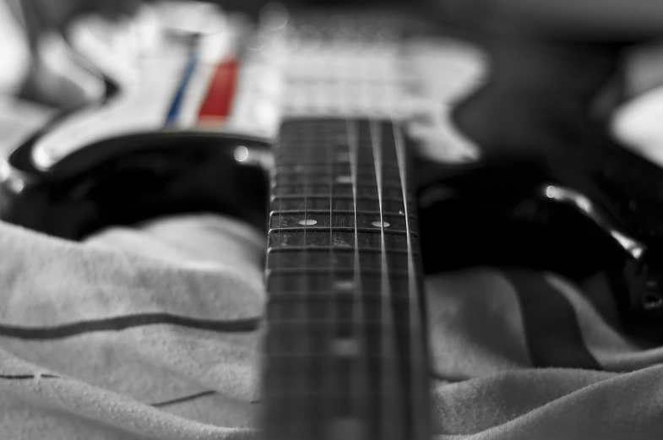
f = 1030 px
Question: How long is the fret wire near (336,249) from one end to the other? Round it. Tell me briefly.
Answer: around 5 cm

